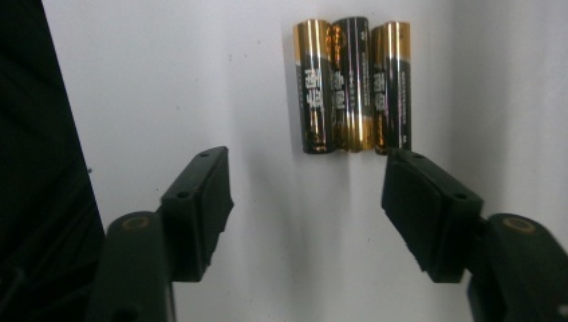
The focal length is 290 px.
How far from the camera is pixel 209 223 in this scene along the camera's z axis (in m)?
0.075

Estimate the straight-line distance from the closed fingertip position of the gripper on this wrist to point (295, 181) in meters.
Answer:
0.017

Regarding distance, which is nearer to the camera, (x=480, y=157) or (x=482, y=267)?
(x=482, y=267)

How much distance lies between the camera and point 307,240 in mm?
134

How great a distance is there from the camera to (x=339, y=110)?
0.366 ft

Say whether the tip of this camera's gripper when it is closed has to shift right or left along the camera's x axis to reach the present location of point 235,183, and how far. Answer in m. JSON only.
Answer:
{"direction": "left", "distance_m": 0.030}

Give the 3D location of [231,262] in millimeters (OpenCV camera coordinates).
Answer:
(-25, 48, 136)

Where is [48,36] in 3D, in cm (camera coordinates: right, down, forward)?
(-9.7, -5.1, 11.9)

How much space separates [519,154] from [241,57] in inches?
4.95

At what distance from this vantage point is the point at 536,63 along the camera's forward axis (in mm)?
118

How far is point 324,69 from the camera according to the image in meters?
0.108

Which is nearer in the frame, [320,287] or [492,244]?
[492,244]

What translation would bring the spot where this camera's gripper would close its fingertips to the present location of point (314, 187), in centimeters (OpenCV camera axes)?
(0.5, 0.5, 1.6)

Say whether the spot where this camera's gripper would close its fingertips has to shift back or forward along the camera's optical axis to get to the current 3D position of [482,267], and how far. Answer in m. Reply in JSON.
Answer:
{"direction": "back", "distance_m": 0.049}

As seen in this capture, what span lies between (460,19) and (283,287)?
138 millimetres

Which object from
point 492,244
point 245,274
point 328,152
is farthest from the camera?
point 245,274

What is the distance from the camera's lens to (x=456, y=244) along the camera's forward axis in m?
0.069

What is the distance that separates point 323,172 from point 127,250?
3.38 inches

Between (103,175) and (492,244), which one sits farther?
(103,175)

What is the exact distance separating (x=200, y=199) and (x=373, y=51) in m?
0.083

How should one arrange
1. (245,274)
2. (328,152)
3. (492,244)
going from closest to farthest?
1. (492,244)
2. (328,152)
3. (245,274)

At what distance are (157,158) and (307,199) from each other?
0.068m

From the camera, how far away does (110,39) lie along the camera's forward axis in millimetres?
117

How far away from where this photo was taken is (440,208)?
0.224ft

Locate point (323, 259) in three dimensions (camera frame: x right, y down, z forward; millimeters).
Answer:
(19, 46, 136)

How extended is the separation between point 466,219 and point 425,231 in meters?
0.011

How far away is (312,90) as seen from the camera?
11.0 cm
